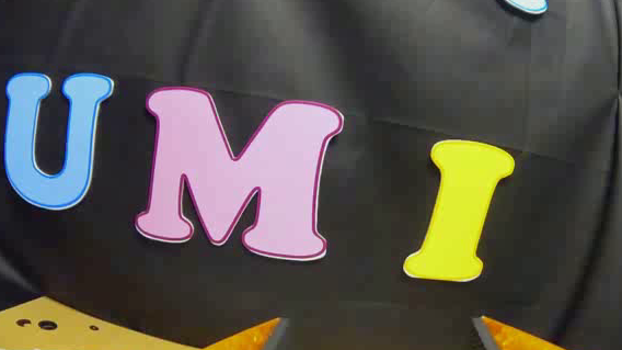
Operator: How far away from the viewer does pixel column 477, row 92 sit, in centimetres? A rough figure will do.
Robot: 62 cm
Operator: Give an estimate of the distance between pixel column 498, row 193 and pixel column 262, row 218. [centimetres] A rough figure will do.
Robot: 46 cm
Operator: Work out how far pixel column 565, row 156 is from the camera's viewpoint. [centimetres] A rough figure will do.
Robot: 61 cm
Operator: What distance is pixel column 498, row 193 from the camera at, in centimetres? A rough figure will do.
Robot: 62 cm
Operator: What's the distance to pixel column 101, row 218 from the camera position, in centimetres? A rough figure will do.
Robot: 65 cm
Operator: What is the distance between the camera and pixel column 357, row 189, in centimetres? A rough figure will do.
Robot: 63 cm
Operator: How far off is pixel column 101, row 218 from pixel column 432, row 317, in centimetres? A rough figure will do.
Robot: 74 cm
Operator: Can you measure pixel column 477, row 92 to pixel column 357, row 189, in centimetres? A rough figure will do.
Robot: 32 cm
